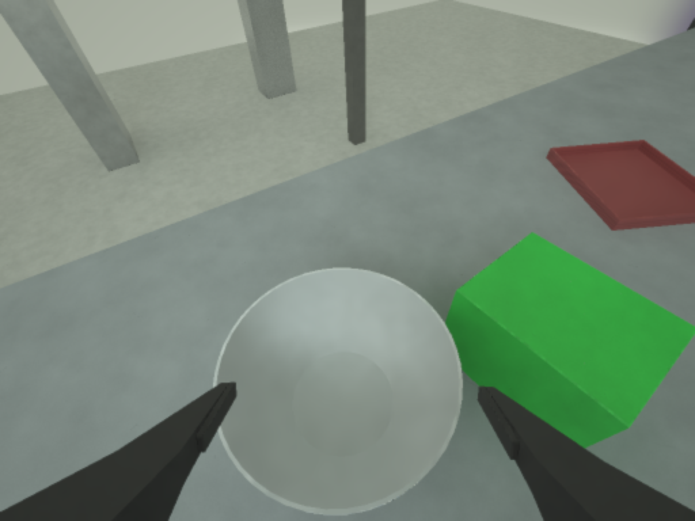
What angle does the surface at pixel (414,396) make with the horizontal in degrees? 48
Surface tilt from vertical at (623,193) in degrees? 90
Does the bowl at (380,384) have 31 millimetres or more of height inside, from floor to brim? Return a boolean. True
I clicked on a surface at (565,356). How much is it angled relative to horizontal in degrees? 0
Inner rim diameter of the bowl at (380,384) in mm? 123
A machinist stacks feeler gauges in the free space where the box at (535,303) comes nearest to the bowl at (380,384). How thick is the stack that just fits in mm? 16
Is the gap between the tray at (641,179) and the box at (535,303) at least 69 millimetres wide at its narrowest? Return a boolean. True
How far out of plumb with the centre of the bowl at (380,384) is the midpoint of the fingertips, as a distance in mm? 27
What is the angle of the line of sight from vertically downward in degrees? 41
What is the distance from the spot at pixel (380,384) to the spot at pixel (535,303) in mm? 108
